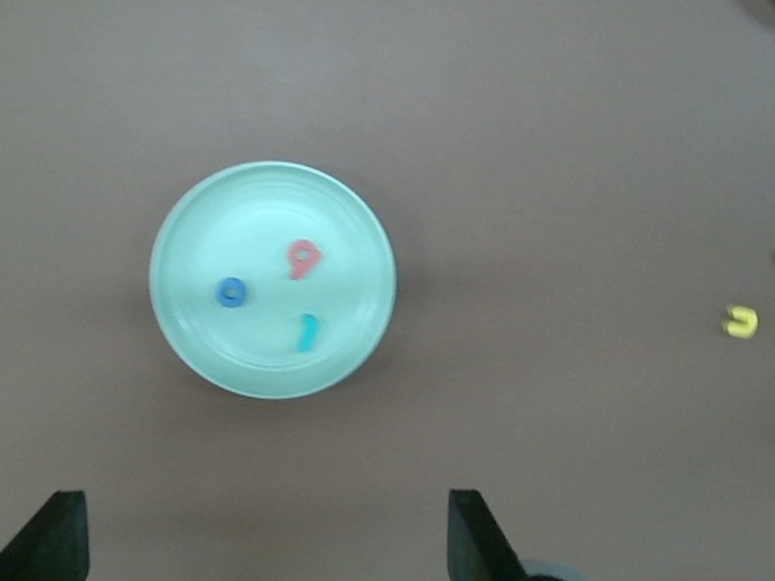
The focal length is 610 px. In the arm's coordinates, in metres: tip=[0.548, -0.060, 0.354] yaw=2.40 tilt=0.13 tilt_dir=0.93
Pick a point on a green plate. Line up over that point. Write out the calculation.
Green plate: pixel (257, 211)
Going straight down, the gripper lands at: (291, 255)
Offset right in the image ≈ -0.027 m
Offset up in the image ≈ 0.037 m
Image right, in the arm's axes = (cos(yaw), sin(yaw)) = (cos(2.40), sin(2.40)) = (-0.737, 0.675)
Image up, in the arm's axes = (-sin(yaw), cos(yaw)) = (-0.675, -0.737)
Move = offset right × image right + offset up × image up = -0.027 × (-0.737, 0.675) + 0.037 × (-0.675, -0.737) = (-0.005, -0.045) m
Target = tip + move = (0.548, -0.060) + (-0.005, -0.045) = (0.543, -0.105) m
Distance to move = √((-0.005)² + (-0.045)²) = 0.045 m
Lined up to begin with (within 0.02 m)? 0.045 ≥ 0.02, so no
